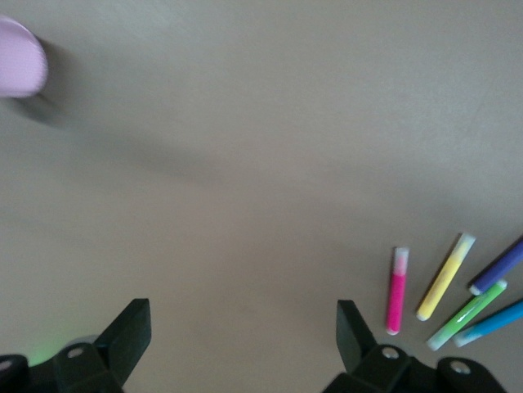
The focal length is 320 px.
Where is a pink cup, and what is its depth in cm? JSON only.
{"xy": [22, 55], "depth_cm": 33.6}
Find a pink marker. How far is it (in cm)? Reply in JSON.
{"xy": [398, 278], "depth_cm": 41.2}
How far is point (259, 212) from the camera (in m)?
0.402
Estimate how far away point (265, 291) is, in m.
0.438
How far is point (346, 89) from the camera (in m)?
0.351
